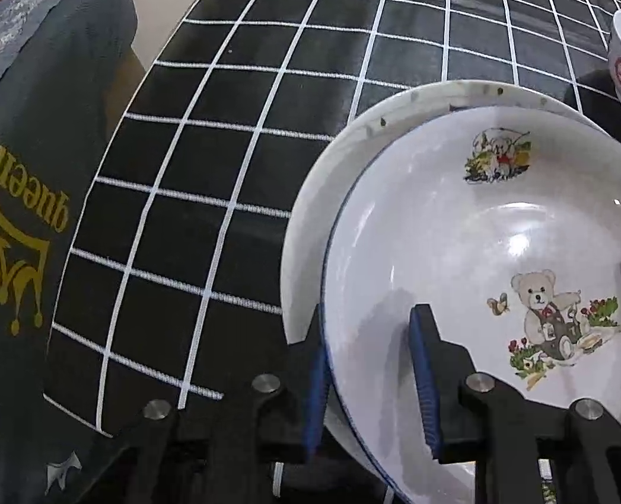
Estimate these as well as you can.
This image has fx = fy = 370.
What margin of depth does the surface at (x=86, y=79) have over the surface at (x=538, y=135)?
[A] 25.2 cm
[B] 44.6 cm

[A] 25.2 cm

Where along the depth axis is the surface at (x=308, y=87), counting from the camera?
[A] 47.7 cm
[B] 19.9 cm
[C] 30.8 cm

[B] 19.9 cm

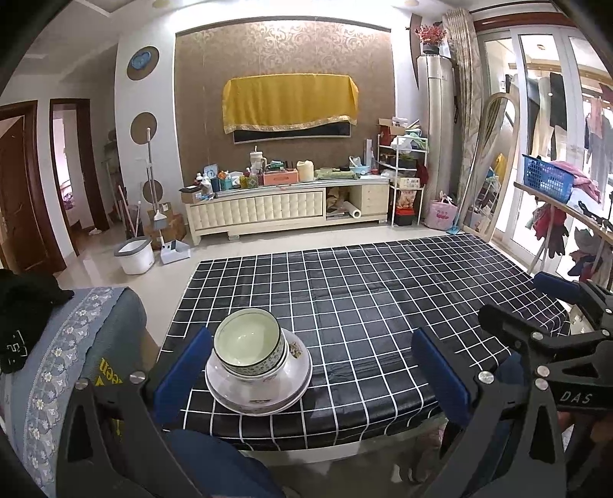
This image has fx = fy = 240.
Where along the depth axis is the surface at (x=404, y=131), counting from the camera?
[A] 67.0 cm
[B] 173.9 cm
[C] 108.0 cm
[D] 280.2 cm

[B] 173.9 cm

